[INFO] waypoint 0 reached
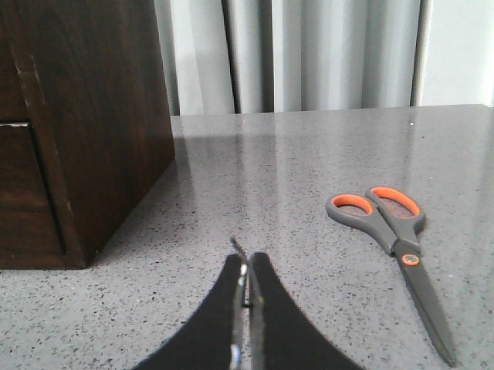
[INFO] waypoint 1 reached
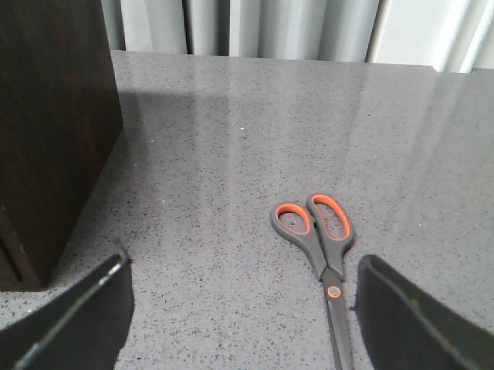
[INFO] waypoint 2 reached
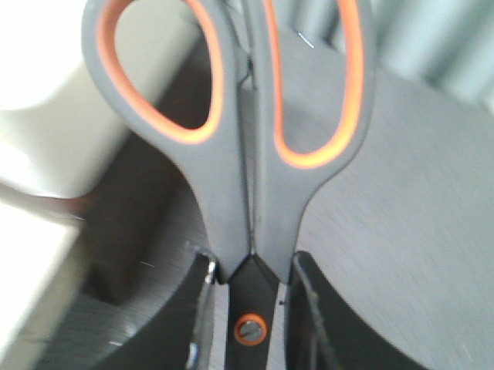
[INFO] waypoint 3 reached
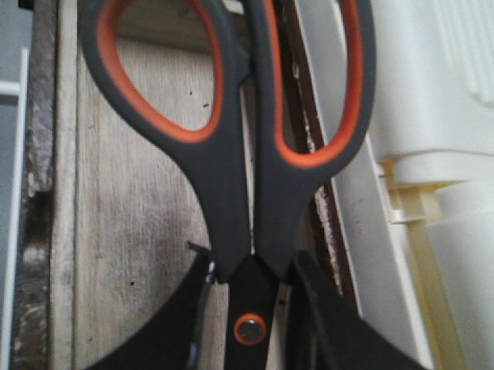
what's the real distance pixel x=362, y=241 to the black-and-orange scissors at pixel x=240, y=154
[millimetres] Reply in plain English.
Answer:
I get 92 mm.
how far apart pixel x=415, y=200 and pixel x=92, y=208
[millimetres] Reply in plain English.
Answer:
Around 163 mm, point to point.
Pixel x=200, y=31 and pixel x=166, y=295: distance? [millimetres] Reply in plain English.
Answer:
About 180 mm.
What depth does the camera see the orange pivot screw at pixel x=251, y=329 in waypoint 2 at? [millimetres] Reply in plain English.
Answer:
Depth: 106 mm.
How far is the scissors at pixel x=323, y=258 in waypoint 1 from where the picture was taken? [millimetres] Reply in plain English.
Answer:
It's 333 mm away.
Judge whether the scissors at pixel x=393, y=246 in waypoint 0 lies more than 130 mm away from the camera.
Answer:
yes
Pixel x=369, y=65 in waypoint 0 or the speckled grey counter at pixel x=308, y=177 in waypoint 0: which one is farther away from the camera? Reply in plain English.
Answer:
Pixel x=369, y=65 in waypoint 0, by depth.
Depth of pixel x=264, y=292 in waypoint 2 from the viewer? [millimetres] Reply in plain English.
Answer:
102 mm or so.
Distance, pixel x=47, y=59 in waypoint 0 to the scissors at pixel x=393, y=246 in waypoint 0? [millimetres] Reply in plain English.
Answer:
About 266 mm.
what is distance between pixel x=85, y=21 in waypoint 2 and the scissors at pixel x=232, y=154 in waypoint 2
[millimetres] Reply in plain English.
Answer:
My estimate is 41 mm.
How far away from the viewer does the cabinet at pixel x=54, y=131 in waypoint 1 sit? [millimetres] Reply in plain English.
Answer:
305 mm.
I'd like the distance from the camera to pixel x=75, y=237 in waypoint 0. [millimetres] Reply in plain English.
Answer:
Maybe 273 mm.
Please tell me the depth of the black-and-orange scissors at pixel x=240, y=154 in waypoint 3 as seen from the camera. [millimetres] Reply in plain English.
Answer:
The depth is 91 mm.
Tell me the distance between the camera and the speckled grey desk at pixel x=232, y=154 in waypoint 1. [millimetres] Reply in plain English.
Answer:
463 mm or so.
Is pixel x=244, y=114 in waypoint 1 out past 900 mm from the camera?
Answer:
no
